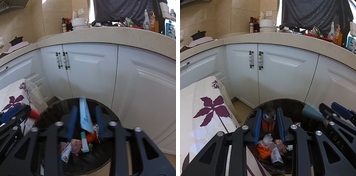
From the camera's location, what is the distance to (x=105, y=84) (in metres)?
0.398

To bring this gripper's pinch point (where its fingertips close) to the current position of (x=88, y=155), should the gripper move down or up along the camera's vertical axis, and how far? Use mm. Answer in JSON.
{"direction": "down", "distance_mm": 199}

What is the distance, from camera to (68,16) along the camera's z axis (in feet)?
2.476

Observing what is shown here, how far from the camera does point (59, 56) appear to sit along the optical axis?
0.510m

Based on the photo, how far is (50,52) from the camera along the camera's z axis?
22.11 inches

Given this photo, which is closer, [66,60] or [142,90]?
[142,90]

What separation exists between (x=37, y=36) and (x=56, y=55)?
72.2 centimetres

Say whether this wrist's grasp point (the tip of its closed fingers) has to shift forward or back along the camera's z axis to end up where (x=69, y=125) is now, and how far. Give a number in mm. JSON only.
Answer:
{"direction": "back", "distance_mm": 51}

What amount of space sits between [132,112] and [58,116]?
1.127 ft

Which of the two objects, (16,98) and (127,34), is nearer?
(127,34)

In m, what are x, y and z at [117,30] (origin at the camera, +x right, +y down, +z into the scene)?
(0.094, -0.182, 0.205)

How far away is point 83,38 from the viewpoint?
307mm

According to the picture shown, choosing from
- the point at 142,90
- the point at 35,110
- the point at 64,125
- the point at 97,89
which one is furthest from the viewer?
the point at 97,89

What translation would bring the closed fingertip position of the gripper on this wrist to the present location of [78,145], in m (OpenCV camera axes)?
(-0.035, 0.183, 0.133)

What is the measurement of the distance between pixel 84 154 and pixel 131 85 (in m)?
0.324

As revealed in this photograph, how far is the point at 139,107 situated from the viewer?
327 millimetres

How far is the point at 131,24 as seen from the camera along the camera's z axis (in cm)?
50.8

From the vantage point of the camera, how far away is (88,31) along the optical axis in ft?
0.890

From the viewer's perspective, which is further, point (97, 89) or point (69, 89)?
point (69, 89)

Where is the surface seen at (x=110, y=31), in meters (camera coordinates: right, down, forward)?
(0.075, -0.184, 0.224)

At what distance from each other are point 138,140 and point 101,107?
0.745 ft

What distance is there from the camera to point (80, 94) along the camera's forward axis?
0.590m

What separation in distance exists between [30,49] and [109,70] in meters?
0.711

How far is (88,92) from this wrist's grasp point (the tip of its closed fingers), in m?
0.388

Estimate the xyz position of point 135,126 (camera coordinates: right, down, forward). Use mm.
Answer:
(273, 220, 389)

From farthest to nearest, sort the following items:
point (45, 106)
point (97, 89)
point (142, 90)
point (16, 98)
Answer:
point (45, 106), point (97, 89), point (142, 90), point (16, 98)

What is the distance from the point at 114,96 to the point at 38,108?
1.549ft
